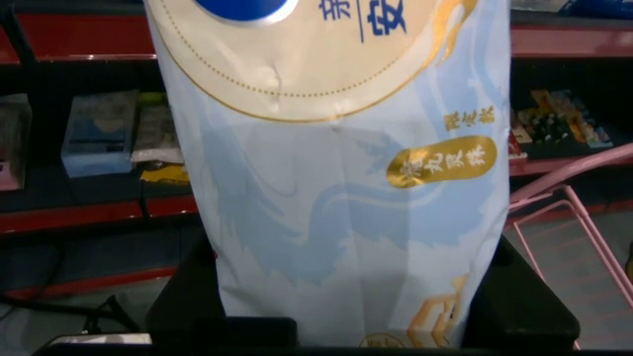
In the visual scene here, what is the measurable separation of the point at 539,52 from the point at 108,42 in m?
0.53

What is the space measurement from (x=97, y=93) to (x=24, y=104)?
0.436 ft

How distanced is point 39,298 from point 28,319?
83mm

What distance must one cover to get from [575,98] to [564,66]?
0.10 m

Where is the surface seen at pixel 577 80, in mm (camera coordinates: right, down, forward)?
(826, -311, 1013)

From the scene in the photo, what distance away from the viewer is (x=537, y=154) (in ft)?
2.87

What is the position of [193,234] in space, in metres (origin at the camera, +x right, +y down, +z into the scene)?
(-0.388, 0.179, 1.044)

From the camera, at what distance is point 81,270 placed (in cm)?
96.0

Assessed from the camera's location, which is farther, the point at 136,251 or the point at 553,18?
the point at 136,251

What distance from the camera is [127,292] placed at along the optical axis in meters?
1.02

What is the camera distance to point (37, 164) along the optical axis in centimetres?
65.8

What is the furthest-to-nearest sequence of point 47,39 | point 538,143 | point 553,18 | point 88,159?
point 538,143 → point 88,159 → point 553,18 → point 47,39

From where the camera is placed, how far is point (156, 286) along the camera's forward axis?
40.00 inches

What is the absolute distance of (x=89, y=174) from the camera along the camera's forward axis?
65.8cm

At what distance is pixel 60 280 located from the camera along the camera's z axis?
939 mm

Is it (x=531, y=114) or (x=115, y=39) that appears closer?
(x=115, y=39)

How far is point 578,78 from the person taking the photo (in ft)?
3.32

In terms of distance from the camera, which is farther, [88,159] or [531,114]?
[531,114]

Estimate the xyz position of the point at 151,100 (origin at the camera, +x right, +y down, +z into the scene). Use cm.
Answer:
(-37.0, -18.0, 73.8)

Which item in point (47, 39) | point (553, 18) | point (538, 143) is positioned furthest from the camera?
point (538, 143)

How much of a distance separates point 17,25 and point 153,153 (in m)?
0.38

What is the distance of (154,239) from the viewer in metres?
1.02

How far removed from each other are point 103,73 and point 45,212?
32.0 centimetres
